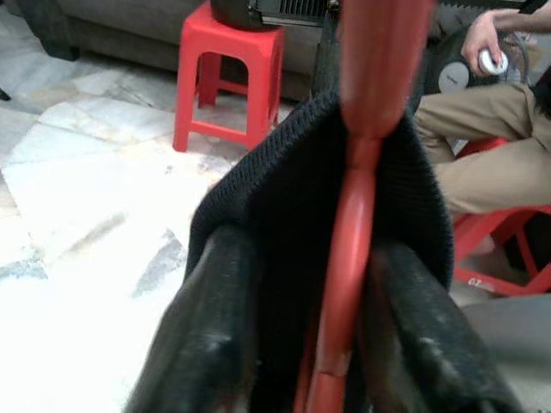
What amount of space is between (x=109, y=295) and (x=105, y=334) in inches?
3.61

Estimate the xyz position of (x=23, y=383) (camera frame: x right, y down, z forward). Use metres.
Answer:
(-0.498, 0.343, 0.677)

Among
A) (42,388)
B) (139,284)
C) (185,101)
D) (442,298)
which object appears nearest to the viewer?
(442,298)

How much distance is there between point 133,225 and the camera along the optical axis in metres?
0.95

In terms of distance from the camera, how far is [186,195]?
105.6cm

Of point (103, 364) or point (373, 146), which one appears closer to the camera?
point (373, 146)

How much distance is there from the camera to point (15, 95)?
1.20 m

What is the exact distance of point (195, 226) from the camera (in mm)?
96

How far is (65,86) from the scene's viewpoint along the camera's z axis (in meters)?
1.28

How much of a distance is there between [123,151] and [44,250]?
1.319 feet

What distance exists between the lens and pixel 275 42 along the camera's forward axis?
1.01 m

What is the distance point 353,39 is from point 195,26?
103.5 cm

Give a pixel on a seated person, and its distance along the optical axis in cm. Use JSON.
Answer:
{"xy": [482, 163], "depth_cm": 74.2}

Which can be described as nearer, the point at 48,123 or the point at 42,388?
the point at 42,388

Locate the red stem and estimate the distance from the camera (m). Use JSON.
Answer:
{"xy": [353, 258], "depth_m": 0.074}

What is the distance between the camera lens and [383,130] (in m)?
0.07

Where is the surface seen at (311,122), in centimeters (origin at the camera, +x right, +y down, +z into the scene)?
(0.7, -1.8, 7.3)

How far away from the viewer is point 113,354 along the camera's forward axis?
0.74m

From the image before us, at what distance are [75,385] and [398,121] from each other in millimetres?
843
